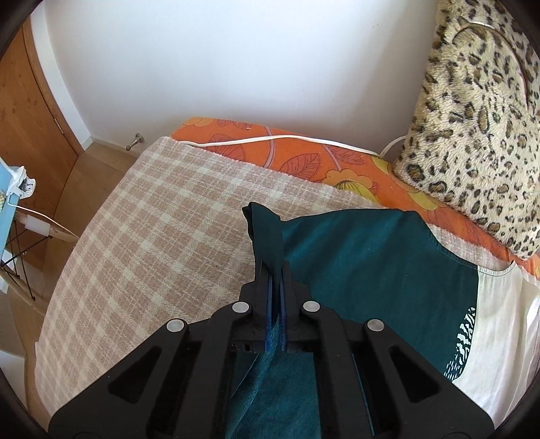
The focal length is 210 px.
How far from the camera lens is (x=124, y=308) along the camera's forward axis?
0.489 ft

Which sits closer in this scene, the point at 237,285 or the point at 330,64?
the point at 237,285

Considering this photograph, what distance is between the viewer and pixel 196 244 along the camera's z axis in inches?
7.35

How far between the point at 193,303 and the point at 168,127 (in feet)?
1.616

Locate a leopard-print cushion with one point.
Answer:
[473,118]

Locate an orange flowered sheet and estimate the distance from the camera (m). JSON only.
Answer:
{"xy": [304, 159], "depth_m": 0.248}

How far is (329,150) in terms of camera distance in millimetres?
258

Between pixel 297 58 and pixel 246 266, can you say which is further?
pixel 297 58

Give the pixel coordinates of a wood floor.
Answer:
(84, 176)

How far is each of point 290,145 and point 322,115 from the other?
0.091 metres

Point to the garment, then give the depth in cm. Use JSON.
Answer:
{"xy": [371, 270], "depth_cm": 16.1}

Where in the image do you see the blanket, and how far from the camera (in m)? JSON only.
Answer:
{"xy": [152, 236], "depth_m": 0.192}

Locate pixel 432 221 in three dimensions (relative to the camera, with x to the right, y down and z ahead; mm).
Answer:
(193, 5, 196)

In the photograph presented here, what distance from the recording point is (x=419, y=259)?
16.1 cm

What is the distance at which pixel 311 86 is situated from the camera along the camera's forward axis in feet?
0.871

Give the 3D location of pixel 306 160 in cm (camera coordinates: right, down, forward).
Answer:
(4.3, -6.8, 24.6)

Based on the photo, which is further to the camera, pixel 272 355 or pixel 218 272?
pixel 218 272

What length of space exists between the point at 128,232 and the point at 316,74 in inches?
12.73

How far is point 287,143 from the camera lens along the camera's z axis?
0.264m

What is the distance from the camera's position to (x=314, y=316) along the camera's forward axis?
7.3 cm

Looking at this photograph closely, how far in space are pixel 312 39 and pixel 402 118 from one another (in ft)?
0.554

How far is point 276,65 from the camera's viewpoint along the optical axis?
25.9cm
